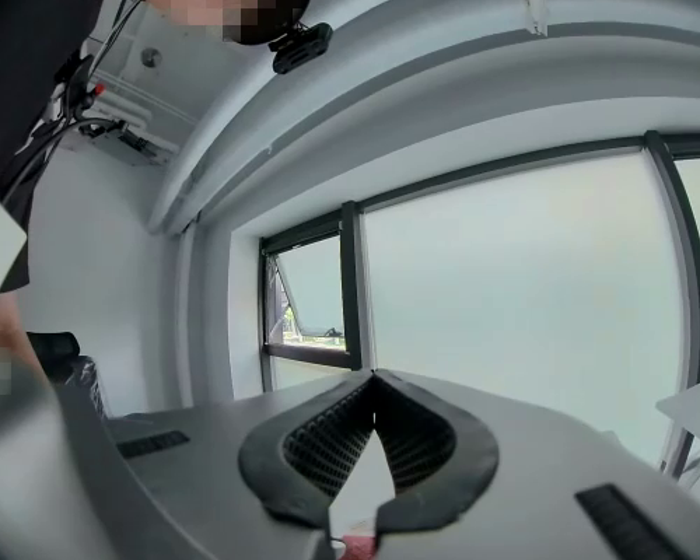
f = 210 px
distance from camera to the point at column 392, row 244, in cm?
The point at column 392, row 244 sits about 108.1 centimetres away.
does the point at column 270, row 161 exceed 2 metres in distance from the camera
no
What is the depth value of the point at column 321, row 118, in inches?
The depth is 31.6 inches.
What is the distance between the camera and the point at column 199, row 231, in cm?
That's 182.7 centimetres.
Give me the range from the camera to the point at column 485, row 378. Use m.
The point at column 485, row 378 sits about 0.790 metres away.
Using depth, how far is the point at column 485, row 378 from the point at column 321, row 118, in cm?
I get 137.9 centimetres.
